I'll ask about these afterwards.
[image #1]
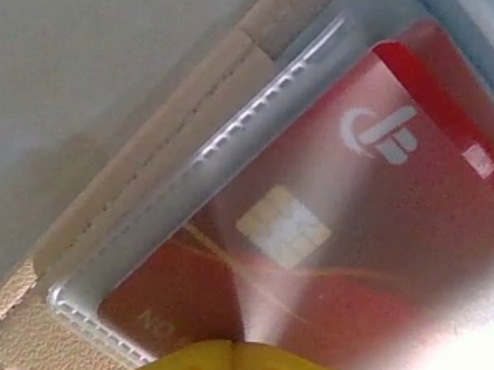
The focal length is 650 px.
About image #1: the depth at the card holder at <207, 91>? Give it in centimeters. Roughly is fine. 8 cm
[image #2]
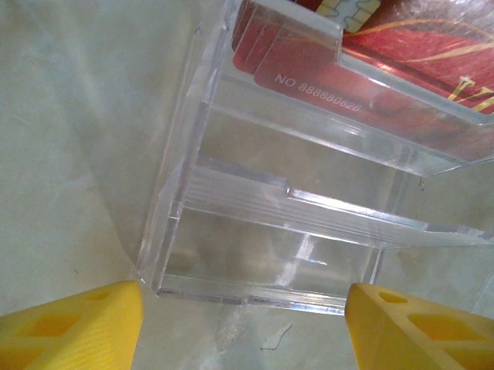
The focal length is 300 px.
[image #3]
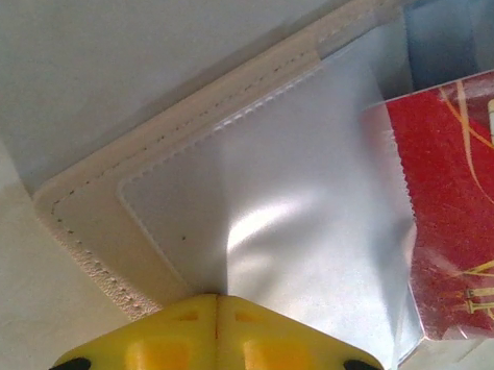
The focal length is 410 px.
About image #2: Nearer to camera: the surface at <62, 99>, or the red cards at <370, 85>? the red cards at <370, 85>
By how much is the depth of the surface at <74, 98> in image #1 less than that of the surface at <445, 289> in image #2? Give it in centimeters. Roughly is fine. 8 cm
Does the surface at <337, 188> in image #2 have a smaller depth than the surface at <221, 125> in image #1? no
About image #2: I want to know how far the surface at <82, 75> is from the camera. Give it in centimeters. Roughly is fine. 10 cm
